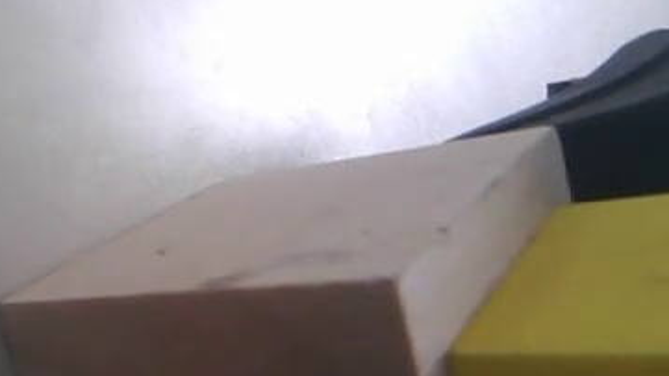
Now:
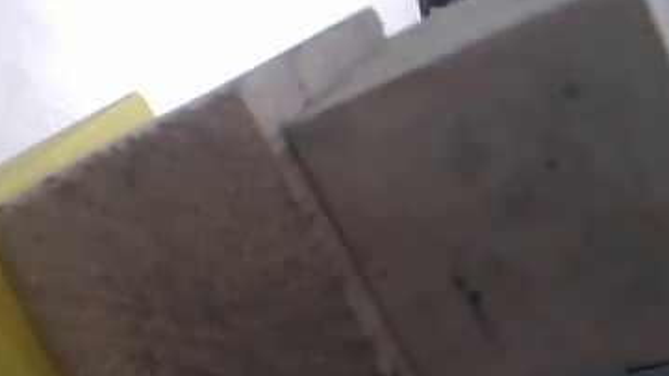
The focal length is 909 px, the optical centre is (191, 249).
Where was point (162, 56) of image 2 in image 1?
[501, 60]
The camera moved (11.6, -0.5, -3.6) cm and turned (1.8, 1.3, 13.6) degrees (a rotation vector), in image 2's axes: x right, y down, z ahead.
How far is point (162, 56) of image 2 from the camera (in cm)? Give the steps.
In image 1: (501, 60)
Lens distortion: small
Corrected for the turn = (501, 60) rotated by (-1.8, -1.3, -13.6) degrees = (427, 26)
Disparity in x = 427 − 162 = 265 px
Pixels from centre = 427 − 191 = 236 px
Depth = (focal length × move right − pixels from centre × move ahead) / disparity = (909 × 11.6 − 236 × (-3.6)) / 265 = (10544.4 − (-849.6)) / 265 = 11394 / 265 = 43.0 cm
